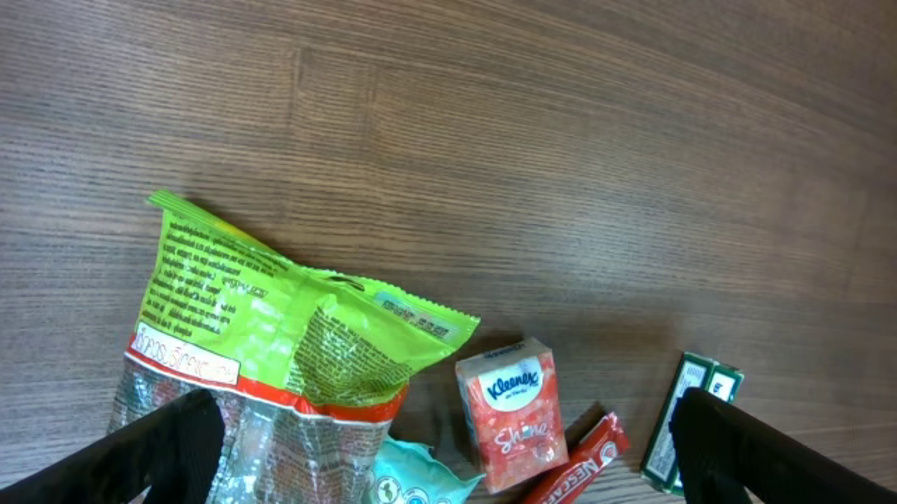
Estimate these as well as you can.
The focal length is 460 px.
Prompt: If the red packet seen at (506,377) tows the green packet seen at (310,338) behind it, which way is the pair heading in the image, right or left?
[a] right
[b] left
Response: a

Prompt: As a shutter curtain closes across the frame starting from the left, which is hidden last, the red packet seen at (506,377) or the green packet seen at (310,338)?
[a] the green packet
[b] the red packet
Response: b

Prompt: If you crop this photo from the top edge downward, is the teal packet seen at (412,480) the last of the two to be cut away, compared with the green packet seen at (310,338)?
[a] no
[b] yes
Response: b

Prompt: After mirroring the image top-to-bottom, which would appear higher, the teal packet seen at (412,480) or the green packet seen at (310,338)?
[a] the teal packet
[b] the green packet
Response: a

